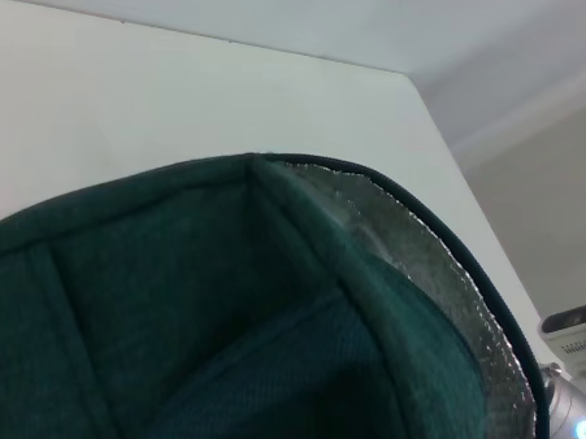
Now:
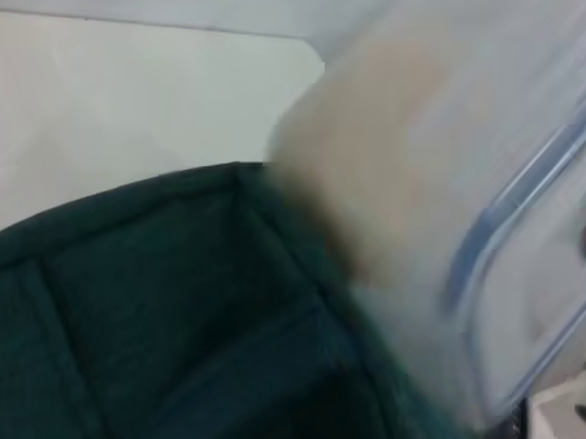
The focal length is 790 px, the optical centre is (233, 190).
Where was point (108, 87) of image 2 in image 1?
[236, 99]
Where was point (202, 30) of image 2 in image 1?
[316, 57]
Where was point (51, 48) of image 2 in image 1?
[192, 61]
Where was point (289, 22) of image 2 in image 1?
[394, 56]
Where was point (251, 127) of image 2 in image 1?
[354, 148]
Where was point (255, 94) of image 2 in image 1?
[359, 118]
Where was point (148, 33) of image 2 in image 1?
[271, 55]
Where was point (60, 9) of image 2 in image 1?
[202, 29]
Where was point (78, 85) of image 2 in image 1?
[212, 94]
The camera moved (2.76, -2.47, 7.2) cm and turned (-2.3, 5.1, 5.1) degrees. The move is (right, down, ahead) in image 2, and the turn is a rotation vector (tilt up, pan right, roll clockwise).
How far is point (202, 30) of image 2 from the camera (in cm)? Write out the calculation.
Match in image 1: (316, 57)
Lens distortion: small
With the camera's turn undone = (316, 57) rotated by (2.3, -5.1, -5.1) degrees = (232, 21)
Parallax in x = 232 - 202 = 30 px
Pixels from centre = 232 - 233 = -1 px
Depth = (focal length * move right - pixels from centre * move ahead) / parallax = (790 * 2.76 - (-1) * 7.2) / 30 = (2180.4 - (-7.2)) / 30 = 2187.6 / 30 = 72.9 cm
